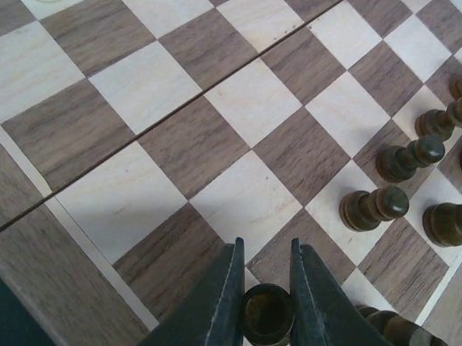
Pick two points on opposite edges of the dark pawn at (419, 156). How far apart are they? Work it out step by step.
Actual size ≈ 2.8 cm
Opposite edges: (377, 169), (444, 149)
Size in pixels = √((444 - 377)² + (169 - 149)²) = 70 px
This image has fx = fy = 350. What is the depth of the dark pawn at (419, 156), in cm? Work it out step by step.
Distance from the camera = focal length · actual size / size in pixels = 350 · 2.8 / 70 = 14.0 cm
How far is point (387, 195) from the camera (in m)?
0.113
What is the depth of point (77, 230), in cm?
10.7
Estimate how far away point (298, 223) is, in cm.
12.8
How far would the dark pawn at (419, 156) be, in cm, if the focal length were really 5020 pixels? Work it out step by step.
Distance from the camera = focal length · actual size / size in pixels = 5020 · 2.8 / 70 = 200.8 cm
